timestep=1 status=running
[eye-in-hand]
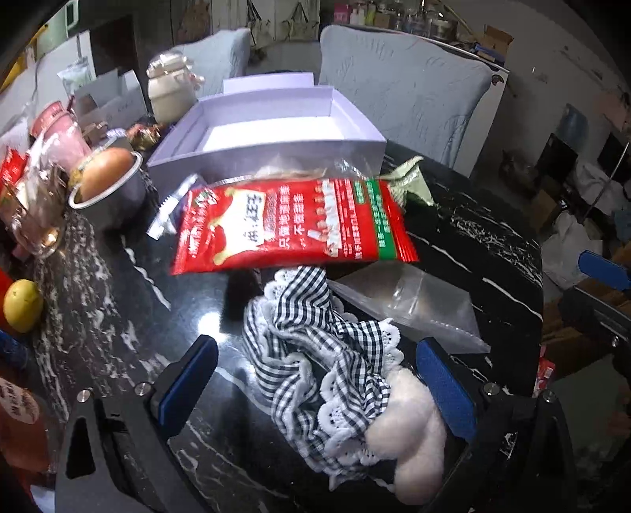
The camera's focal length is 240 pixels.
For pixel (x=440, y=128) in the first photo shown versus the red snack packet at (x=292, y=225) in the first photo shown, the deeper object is pixel (x=440, y=128) in the first photo shown.
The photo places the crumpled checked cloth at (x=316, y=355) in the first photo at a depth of 0.09 metres.
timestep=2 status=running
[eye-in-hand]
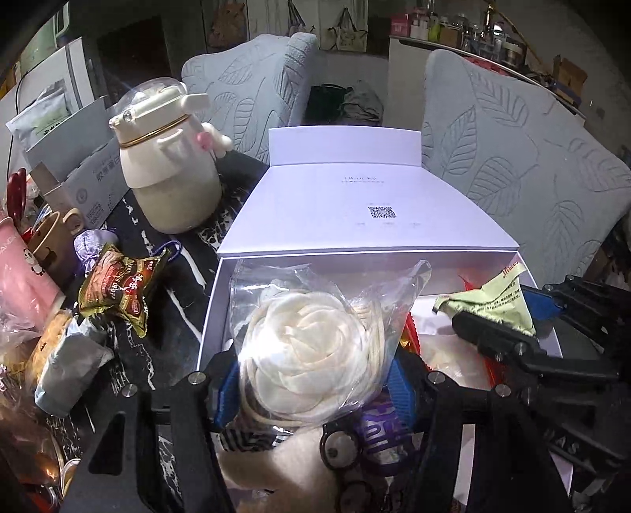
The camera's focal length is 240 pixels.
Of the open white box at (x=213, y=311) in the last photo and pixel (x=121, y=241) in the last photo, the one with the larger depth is pixel (x=121, y=241) in the last photo.
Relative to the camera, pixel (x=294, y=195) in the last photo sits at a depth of 0.21 metres.
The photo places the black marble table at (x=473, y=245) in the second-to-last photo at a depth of 0.20 metres.
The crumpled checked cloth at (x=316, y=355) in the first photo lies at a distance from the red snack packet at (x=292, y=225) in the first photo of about 0.06 metres.
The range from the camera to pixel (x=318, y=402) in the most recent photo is 0.08 metres.
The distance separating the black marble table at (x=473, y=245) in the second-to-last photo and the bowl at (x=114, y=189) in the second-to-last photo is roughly 0.35 metres.
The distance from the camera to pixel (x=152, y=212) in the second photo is 0.20 metres.
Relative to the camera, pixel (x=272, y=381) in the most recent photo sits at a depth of 0.08 metres.
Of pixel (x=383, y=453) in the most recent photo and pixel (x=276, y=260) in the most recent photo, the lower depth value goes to pixel (x=383, y=453) in the most recent photo.
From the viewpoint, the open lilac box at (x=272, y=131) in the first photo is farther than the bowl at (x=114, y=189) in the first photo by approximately 0.15 metres.
